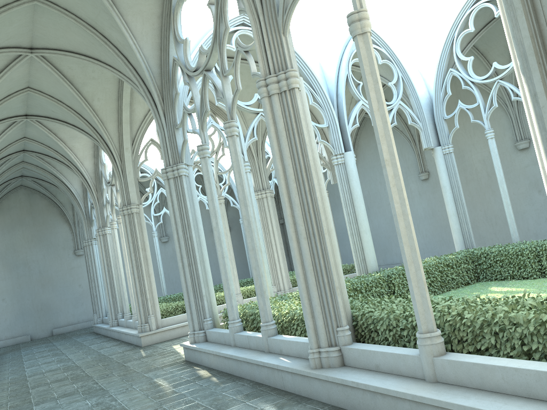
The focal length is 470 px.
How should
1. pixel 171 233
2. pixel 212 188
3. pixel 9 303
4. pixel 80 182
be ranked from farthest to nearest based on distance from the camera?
1. pixel 171 233
2. pixel 9 303
3. pixel 80 182
4. pixel 212 188

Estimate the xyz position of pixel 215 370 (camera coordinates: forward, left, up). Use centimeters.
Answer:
(840, 103, -294)

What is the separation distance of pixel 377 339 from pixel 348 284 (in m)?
4.92

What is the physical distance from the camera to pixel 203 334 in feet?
31.5

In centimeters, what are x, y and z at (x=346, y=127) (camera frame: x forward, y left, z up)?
(1253, -193, 206)

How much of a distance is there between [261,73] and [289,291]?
10.9m

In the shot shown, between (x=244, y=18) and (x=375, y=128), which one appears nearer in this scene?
(x=375, y=128)

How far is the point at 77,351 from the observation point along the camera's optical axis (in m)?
15.3

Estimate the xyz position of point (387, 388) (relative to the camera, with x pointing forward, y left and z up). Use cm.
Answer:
(450, -108, -175)

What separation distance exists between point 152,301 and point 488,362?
11.3 meters

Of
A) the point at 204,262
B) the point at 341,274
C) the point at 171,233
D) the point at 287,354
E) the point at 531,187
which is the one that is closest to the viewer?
the point at 341,274

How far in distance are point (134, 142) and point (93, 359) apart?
247 inches

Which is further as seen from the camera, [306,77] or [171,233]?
[171,233]

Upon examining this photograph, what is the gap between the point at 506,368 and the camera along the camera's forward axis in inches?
148

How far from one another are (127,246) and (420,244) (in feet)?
42.9

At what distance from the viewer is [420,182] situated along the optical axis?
20.8 metres

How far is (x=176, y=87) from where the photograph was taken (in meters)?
9.84

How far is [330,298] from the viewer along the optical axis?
5758mm

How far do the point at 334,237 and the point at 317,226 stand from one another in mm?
392

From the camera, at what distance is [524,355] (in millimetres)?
4097

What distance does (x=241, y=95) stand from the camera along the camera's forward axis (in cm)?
1547

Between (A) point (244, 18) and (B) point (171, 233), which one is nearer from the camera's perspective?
(A) point (244, 18)

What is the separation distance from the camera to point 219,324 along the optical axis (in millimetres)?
10005
